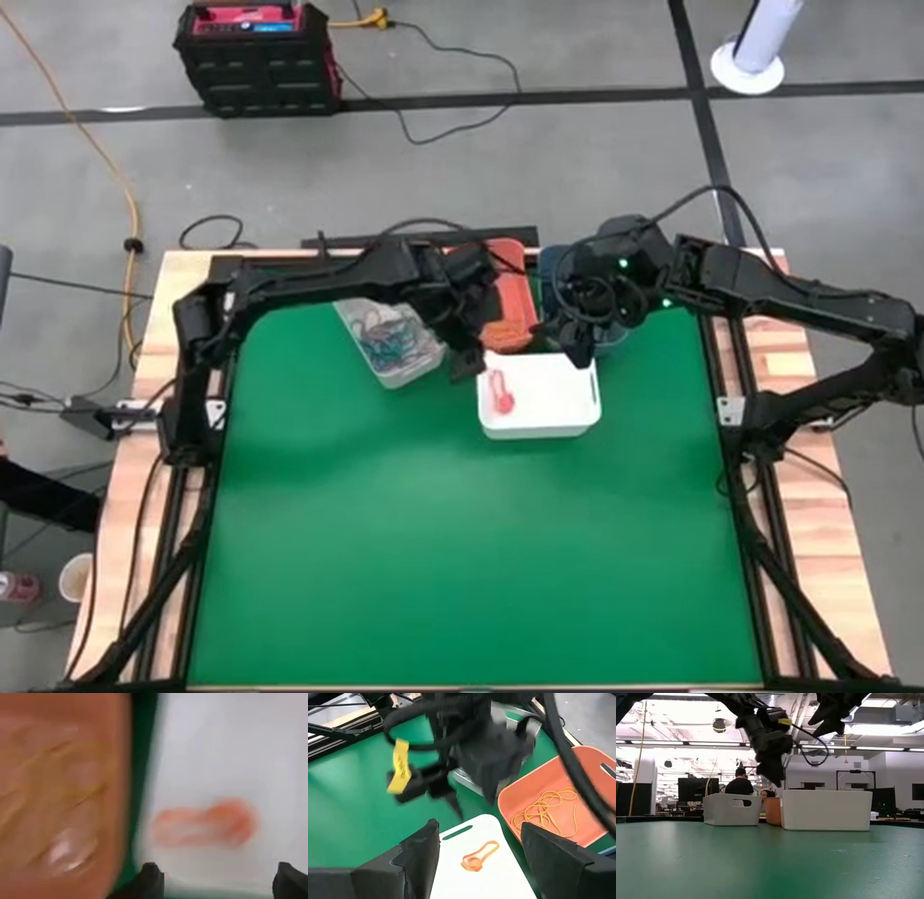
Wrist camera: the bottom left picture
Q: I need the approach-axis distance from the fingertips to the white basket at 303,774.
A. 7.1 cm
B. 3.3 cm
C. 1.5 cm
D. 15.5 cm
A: D
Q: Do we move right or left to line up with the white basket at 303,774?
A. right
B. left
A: A
